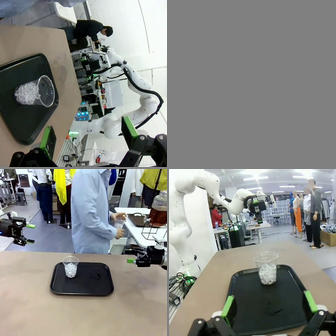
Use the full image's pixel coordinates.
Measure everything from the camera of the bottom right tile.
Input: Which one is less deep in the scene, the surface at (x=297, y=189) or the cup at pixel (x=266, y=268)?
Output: The cup at pixel (x=266, y=268)
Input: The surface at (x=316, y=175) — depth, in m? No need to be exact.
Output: 4.27 m
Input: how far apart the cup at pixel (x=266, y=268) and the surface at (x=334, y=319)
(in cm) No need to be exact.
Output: 34 cm
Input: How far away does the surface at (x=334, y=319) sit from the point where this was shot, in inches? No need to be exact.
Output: 3 in
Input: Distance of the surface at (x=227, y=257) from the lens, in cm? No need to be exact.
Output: 81 cm
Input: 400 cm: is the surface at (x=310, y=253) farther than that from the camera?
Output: No
